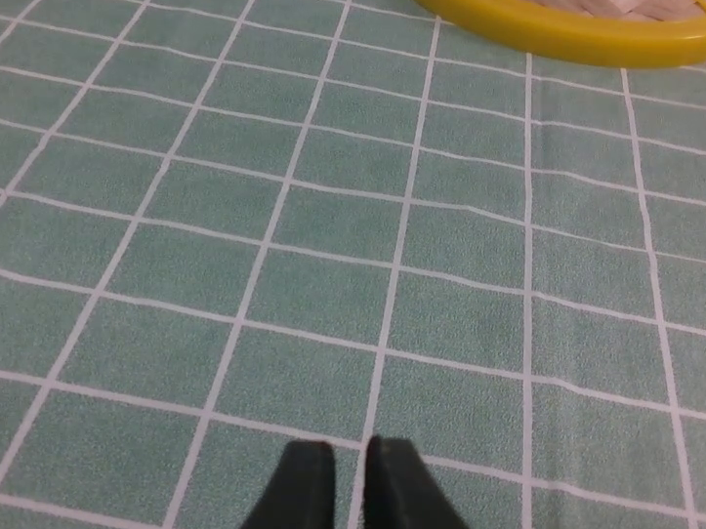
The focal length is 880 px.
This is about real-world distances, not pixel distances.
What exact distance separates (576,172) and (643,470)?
150 millimetres

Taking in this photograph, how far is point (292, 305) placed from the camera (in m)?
0.297

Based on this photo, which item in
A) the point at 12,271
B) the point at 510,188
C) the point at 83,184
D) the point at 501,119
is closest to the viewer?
the point at 12,271

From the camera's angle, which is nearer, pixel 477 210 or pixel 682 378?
pixel 682 378

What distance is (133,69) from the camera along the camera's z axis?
1.280ft

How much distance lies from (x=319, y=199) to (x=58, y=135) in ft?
0.353

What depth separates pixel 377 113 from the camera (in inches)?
15.37

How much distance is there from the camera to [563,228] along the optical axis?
350mm

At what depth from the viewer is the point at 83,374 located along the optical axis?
264 mm

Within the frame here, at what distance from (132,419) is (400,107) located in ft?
0.666

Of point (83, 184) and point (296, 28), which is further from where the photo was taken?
point (296, 28)

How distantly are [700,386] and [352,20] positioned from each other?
0.253 meters

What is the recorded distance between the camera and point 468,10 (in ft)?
1.477

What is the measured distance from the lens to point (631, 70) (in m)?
0.451

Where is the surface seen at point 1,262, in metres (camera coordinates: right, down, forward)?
(-0.118, -0.001, 0.293)

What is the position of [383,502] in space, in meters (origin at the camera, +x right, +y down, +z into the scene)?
(0.003, 0.026, 0.096)

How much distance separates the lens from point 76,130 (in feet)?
1.155

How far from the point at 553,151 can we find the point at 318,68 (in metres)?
0.114

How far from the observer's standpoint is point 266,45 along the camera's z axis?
1.384 ft

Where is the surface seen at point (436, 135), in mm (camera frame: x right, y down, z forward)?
(37, -56, 387)

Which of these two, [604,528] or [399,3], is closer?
[604,528]

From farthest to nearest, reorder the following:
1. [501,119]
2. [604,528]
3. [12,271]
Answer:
[501,119] → [12,271] → [604,528]

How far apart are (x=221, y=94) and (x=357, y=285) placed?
0.417ft
